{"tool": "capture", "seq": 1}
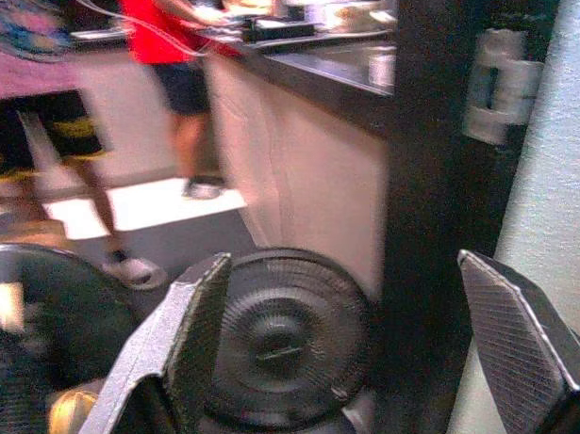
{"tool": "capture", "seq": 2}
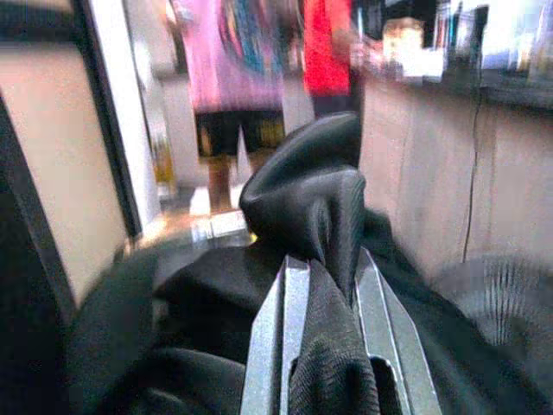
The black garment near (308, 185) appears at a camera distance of 11 centimeters.
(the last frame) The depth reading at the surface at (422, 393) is 6 centimeters.
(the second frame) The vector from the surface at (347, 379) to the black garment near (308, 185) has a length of 6 centimeters.
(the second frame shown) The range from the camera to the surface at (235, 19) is 108 centimeters.
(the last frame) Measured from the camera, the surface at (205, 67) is 111 centimeters away.
